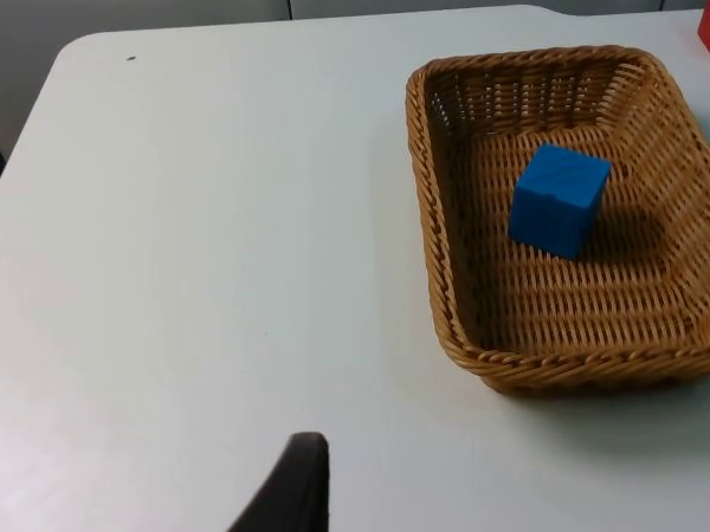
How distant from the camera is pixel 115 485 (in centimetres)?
43.7

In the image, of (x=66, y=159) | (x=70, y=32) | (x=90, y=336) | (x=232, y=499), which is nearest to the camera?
(x=232, y=499)

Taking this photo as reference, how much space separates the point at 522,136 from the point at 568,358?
26.2 centimetres

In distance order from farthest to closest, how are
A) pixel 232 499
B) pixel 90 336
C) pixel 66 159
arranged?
pixel 66 159
pixel 90 336
pixel 232 499

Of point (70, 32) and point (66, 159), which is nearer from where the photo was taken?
point (66, 159)

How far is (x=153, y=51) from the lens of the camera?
75.9 centimetres

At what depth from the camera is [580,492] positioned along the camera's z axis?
41.3cm

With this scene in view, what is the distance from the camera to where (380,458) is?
0.435 meters

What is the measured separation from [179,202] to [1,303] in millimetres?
153

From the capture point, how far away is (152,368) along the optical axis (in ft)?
1.614

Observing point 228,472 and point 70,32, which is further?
point 70,32

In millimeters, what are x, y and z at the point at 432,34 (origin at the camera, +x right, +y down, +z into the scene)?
(78, -234, 740)

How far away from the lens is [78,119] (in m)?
0.689

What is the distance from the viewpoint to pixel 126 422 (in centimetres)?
46.6

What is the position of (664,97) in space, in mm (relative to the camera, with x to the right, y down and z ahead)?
(228, -124, 540)

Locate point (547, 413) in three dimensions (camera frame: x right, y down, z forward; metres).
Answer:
(0.118, 0.091, 0.447)

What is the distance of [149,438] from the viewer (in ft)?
1.499

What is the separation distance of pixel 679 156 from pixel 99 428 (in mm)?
432

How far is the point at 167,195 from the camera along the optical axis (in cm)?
60.9

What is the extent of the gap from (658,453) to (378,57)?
1.510ft

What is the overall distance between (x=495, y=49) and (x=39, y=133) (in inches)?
17.26

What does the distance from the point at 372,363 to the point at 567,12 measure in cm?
53.2
